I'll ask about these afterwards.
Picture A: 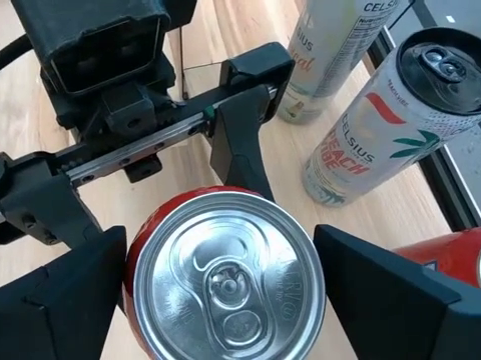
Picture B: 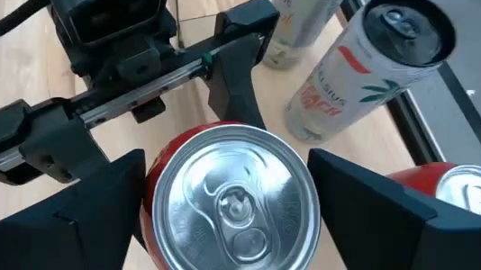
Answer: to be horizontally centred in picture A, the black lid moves left.
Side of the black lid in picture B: right.
